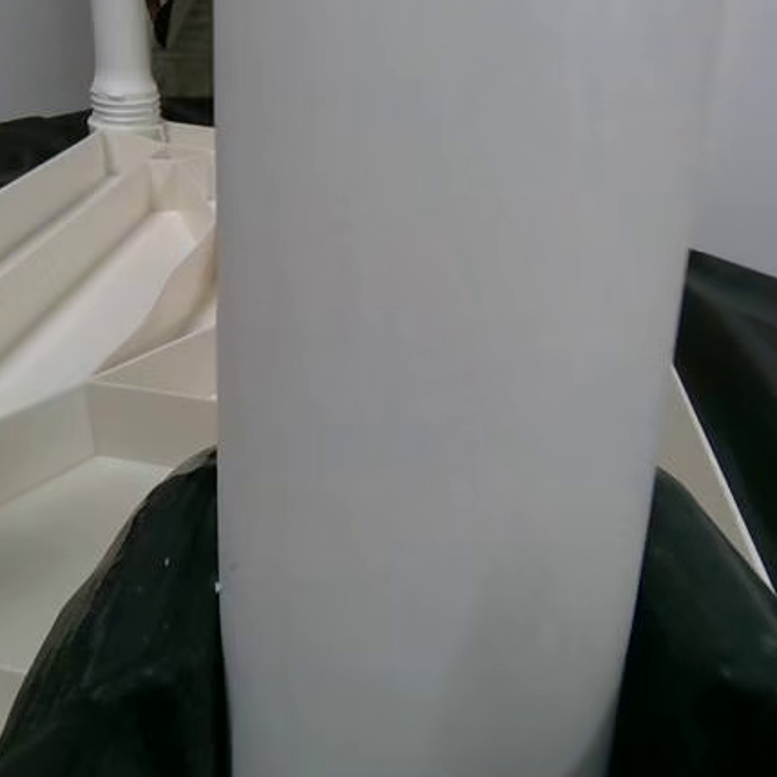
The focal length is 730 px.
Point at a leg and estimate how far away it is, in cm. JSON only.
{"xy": [455, 323], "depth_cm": 5.3}
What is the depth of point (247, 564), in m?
0.060
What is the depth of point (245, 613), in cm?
6.0
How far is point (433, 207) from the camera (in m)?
0.052
